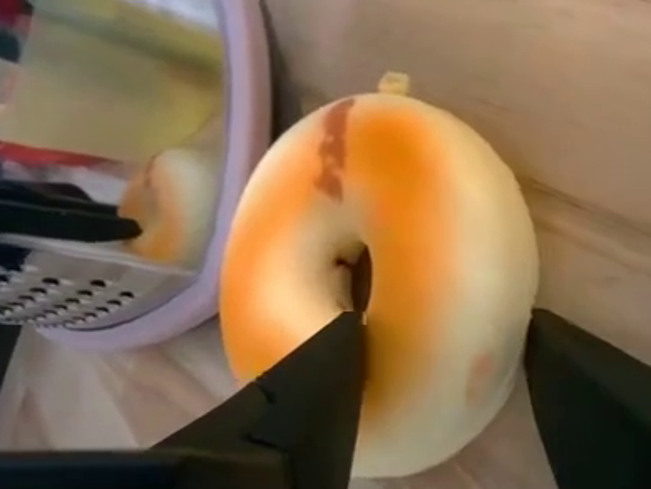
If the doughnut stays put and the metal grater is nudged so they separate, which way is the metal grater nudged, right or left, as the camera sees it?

Left.

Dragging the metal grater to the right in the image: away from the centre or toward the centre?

Toward the centre.

